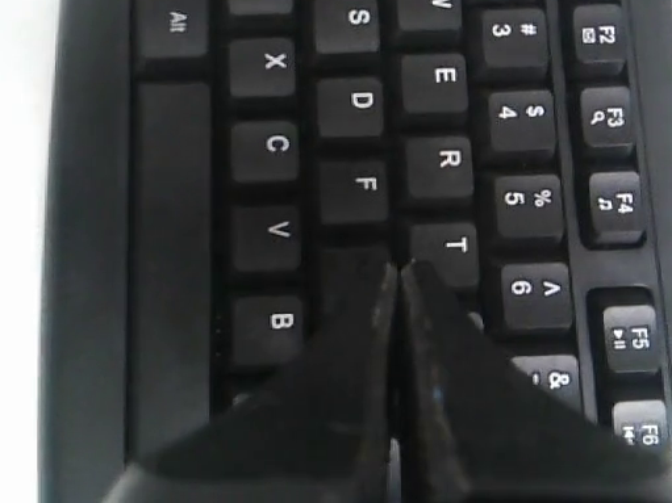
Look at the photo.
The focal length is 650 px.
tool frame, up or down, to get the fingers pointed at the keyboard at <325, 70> up
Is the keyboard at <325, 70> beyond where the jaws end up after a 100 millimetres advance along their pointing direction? no
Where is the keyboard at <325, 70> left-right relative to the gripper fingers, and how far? 1.6 centimetres to the left
